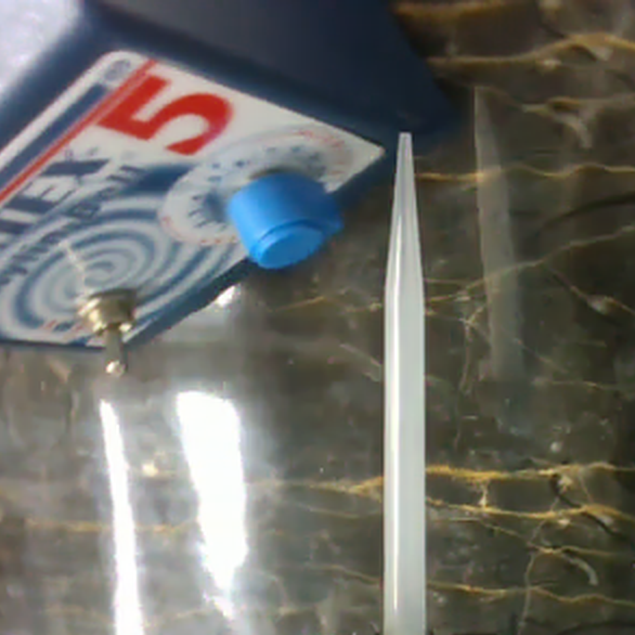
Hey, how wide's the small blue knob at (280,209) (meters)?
0.023 meters.
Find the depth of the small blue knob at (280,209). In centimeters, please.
22.7 centimeters.
